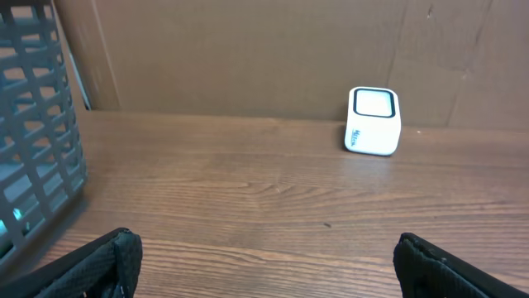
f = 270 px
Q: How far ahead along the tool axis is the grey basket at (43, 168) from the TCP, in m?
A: The grey basket at (43, 168) is 0.168 metres ahead.
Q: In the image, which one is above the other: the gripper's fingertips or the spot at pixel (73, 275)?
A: In the image, the gripper's fingertips are above the spot at pixel (73, 275).
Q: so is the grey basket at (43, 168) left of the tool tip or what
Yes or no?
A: yes
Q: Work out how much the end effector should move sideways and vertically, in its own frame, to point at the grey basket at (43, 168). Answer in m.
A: It's 0.231 metres left and 0.067 metres down in the gripper's frame.
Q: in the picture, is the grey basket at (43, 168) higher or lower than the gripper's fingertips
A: In the picture, the grey basket at (43, 168) appears higher than the gripper's fingertips.
